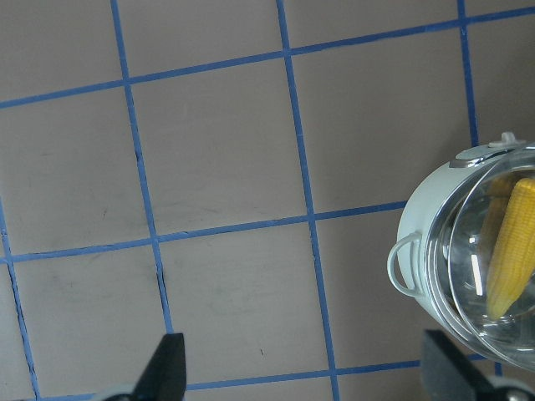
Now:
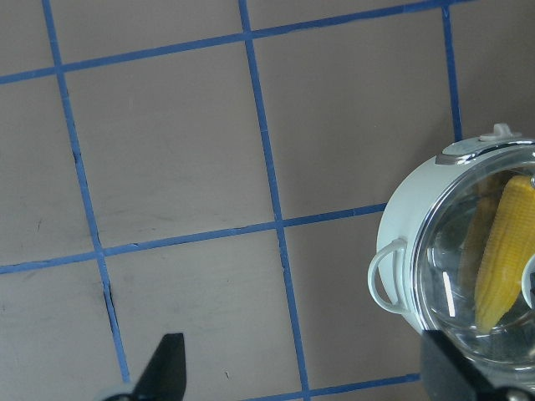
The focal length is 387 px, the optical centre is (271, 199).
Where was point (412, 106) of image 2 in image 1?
[432, 114]
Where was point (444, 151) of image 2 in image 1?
[457, 156]
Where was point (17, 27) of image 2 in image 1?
[93, 47]
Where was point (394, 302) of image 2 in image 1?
[411, 287]
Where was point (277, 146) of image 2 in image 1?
[310, 149]
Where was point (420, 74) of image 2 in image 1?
[440, 86]
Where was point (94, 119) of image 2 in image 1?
[154, 124]
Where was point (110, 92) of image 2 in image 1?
[168, 101]
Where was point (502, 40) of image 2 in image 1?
[516, 56]
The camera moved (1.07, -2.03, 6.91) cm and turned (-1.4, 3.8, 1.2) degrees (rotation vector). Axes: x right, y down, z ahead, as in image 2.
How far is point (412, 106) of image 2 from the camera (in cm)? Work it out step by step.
Same point in image 1: (432, 114)
Lens distortion: small
With the camera's turn undone = (432, 114) rotated by (1.4, -3.8, -1.2) degrees = (402, 103)
Shift in x = 402 - 412 = -10 px
Pixels from centre = 402 - 271 = 131 px
Depth = (focal length * move right - pixels from centre * move ahead) / shift = (387 * 1.07 - 131 * 6.91) / (-10) = (414.09 - 905.21) / (-10) = -491.12 / (-10) = 49.1 cm
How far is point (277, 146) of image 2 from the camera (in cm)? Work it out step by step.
Same point in image 1: (310, 149)
Lens distortion: small
With the camera's turn undone = (310, 149) rotated by (1.4, -3.8, -1.2) degrees = (283, 139)
Shift in y = 139 - 146 = -7 px, too small to triangulate
Depth by eye: about 49.5 cm
